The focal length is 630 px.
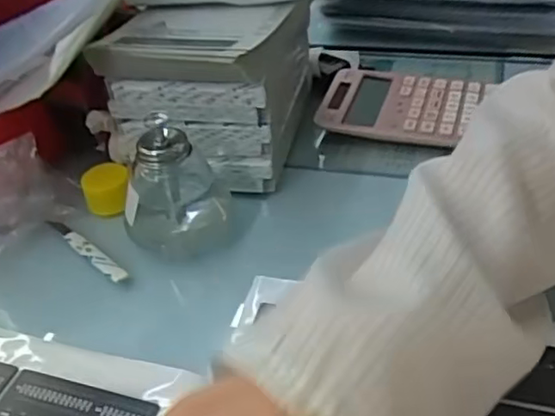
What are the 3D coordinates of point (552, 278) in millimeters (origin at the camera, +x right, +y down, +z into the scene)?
(139, 36, 322)

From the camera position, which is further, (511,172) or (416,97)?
(416,97)

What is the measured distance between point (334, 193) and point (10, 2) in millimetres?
491

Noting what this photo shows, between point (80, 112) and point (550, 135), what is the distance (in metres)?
0.387

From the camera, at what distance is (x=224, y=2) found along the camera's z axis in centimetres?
51.9

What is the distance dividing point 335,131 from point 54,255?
0.874ft

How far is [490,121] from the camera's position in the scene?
13.40 inches

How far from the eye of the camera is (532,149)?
31.4 centimetres

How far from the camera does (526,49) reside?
2.104 feet

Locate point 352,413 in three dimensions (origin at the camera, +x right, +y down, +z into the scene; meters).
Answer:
(0.027, 0.074, 0.227)

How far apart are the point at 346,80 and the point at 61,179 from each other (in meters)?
0.287

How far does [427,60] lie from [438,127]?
149mm

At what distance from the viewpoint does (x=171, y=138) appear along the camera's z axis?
1.470 ft

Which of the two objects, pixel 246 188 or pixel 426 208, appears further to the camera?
pixel 246 188

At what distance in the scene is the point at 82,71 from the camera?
55.0cm

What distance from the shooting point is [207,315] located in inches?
22.54

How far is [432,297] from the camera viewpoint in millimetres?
251

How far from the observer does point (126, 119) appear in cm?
50.2

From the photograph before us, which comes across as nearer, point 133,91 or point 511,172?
point 511,172

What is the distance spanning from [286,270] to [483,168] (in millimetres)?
273

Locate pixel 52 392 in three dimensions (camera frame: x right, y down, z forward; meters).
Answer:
(-0.130, 0.107, 0.360)

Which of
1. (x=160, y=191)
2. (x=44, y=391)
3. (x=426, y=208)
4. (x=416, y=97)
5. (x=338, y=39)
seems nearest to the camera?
(x=426, y=208)

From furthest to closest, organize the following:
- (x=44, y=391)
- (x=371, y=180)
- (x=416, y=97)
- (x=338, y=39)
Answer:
1. (x=338, y=39)
2. (x=416, y=97)
3. (x=371, y=180)
4. (x=44, y=391)
